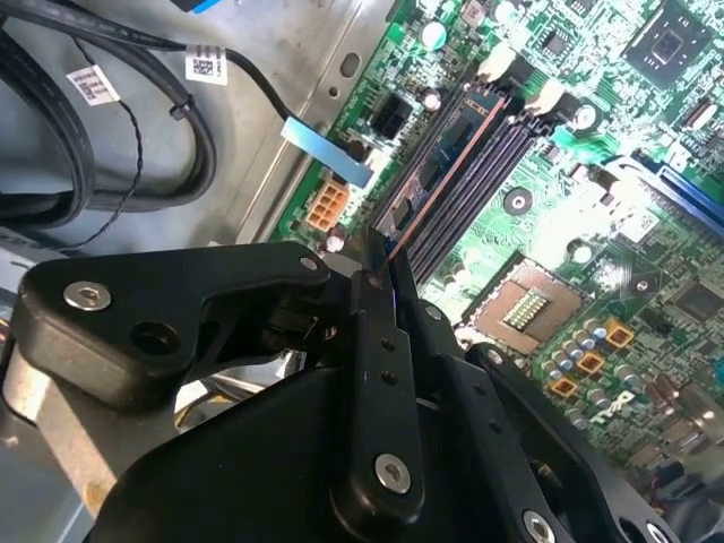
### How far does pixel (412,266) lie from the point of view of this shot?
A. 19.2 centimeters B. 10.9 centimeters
A.

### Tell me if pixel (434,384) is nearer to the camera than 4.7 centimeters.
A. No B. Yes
A.

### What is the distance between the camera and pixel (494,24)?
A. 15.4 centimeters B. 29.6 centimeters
A.

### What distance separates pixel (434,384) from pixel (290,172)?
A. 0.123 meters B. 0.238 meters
A.

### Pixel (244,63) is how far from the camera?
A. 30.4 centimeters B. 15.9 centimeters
B.

